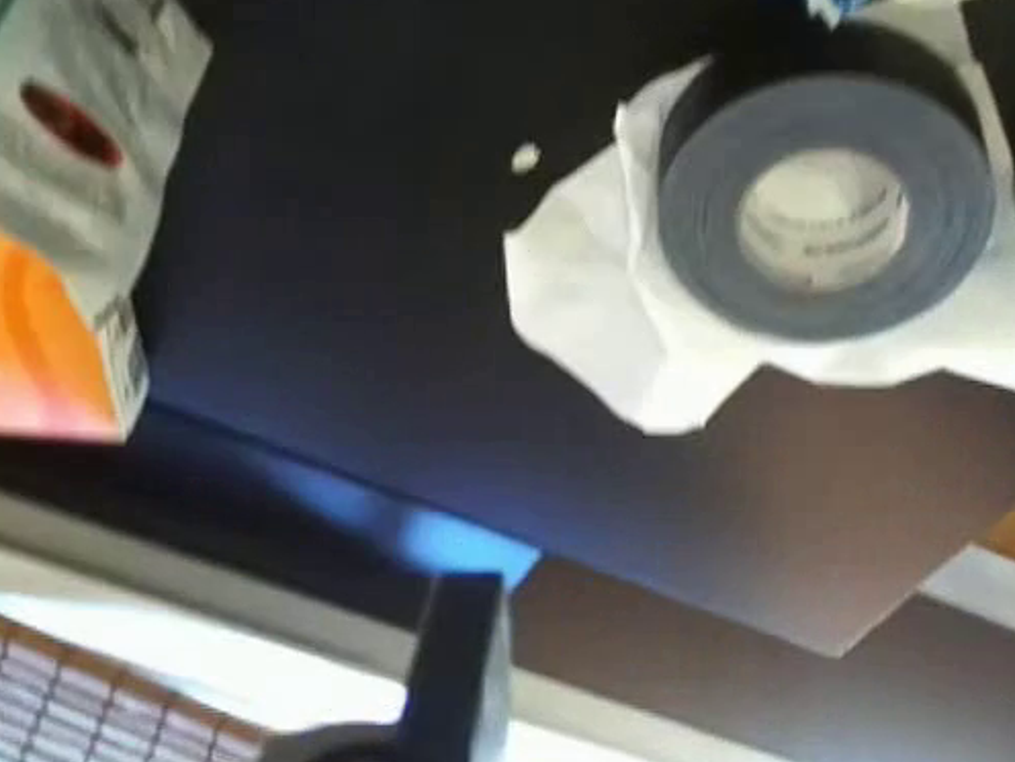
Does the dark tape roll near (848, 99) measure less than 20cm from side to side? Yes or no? yes
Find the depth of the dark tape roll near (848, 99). Estimated at 63.8cm.
